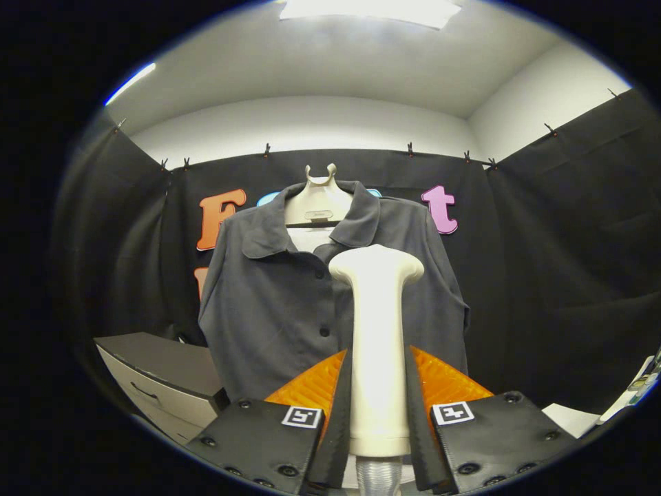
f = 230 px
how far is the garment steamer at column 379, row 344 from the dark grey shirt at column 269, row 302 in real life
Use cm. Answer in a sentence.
A straight line from the dark grey shirt at column 269, row 302 to the garment steamer at column 379, row 344 would be 23.9 cm long.

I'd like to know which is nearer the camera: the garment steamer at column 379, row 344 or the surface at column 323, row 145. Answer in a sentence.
Of the garment steamer at column 379, row 344 and the surface at column 323, row 145, the shallower in depth is the garment steamer at column 379, row 344.

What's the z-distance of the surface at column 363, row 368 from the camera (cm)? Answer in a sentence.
The range from the camera to the surface at column 363, row 368 is 10.6 cm.

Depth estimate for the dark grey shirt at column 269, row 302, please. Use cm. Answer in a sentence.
From the viewpoint of this photo, the dark grey shirt at column 269, row 302 is 32.2 cm away.

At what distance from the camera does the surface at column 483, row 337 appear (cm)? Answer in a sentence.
The camera sees the surface at column 483, row 337 at a depth of 80.8 cm.

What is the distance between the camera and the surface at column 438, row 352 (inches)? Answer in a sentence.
The surface at column 438, row 352 lies at roughly 10.5 in from the camera.

